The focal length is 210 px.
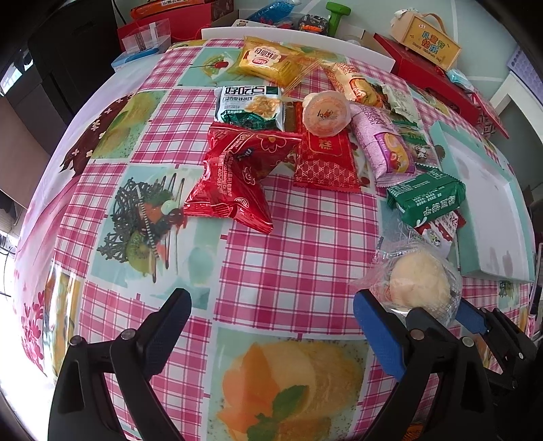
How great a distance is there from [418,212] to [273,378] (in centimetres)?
16.7

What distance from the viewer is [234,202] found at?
13.0 cm

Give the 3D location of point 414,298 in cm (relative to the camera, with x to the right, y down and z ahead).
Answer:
(10.0, 4.5, 11.4)

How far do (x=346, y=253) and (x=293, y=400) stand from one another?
0.120 m

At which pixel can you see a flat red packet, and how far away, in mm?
(322, 159), 171 mm

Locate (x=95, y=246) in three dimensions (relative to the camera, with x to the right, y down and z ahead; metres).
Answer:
(-0.157, 0.012, 0.138)

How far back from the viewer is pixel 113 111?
0.189 metres

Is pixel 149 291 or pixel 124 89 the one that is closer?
pixel 149 291

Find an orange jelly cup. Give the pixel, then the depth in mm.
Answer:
(325,113), 159 mm

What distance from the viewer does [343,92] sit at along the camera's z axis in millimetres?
208

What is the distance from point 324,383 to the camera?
0.120 metres

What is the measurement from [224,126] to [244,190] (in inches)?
2.64

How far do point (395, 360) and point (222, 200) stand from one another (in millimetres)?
131

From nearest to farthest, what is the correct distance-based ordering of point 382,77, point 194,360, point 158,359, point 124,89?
point 158,359 → point 194,360 → point 124,89 → point 382,77

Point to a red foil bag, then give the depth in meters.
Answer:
[237,179], 0.120 meters

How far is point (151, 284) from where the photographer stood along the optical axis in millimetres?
136

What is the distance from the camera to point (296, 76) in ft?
0.627

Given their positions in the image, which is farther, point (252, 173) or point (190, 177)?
point (190, 177)

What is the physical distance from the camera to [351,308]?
0.461 ft

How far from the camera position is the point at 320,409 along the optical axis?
0.112 metres
